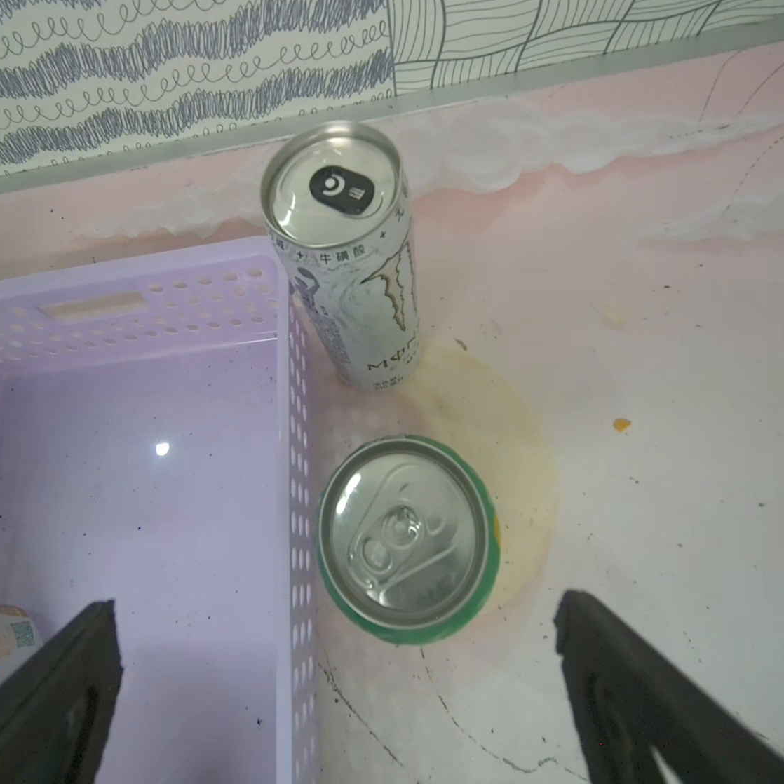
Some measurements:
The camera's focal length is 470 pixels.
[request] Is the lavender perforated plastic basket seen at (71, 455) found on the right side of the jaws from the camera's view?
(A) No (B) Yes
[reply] A
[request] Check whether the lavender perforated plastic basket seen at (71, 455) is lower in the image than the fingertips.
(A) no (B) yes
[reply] A
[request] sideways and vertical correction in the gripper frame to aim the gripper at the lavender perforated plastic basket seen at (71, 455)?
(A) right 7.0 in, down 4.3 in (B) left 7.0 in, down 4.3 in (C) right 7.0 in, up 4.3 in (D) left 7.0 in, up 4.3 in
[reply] B
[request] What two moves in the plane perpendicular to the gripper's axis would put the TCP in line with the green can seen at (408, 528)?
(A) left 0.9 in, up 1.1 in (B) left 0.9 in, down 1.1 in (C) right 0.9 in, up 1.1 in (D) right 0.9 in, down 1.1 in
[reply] D
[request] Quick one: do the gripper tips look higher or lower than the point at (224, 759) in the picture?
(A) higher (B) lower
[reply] A
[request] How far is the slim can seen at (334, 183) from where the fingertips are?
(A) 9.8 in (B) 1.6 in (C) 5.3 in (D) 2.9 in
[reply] C
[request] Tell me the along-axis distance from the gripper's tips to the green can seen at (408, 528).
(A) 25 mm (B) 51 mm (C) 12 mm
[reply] B
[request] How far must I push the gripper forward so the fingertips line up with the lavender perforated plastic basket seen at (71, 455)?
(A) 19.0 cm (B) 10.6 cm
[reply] A
